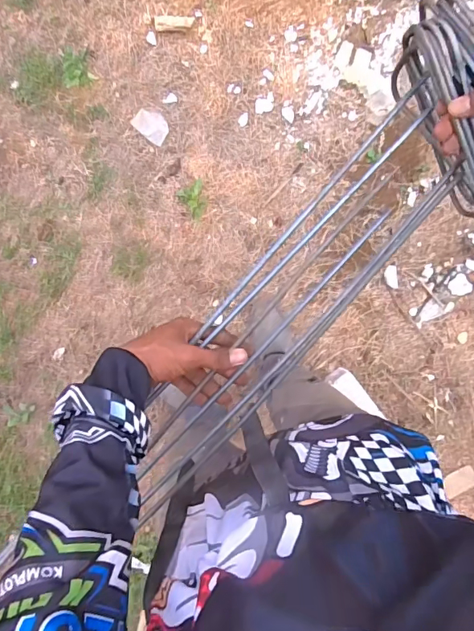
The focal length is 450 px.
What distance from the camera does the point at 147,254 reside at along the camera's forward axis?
48.14 inches

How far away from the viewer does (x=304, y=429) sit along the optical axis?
53.0 cm

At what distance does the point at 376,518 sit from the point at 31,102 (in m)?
1.223

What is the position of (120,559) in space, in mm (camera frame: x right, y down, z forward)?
(-82, 173, 319)

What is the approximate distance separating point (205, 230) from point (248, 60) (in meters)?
0.421

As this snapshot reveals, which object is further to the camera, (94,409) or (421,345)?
(421,345)

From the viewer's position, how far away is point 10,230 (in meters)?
1.200

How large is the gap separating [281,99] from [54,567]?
1100 mm

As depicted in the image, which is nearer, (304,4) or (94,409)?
(94,409)

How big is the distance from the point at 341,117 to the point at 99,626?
1.135 metres

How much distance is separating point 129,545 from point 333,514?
0.151 metres

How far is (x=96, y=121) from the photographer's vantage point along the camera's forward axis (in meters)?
1.152

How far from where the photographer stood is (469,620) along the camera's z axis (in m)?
0.222

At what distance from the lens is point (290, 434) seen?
52.8cm

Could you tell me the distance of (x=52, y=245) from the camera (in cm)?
120.8

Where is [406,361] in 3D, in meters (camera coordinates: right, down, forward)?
(0.480, 0.130, 1.269)

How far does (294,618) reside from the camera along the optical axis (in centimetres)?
24.9

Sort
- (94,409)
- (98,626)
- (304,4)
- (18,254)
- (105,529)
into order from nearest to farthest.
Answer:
1. (98,626)
2. (105,529)
3. (94,409)
4. (304,4)
5. (18,254)

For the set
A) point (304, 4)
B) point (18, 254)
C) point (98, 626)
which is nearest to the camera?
point (98, 626)

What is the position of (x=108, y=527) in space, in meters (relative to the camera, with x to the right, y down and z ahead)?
(-0.094, 0.155, 0.329)

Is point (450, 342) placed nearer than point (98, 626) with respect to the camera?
No

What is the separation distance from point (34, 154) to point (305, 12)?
29.82 inches

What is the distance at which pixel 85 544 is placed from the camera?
309 mm
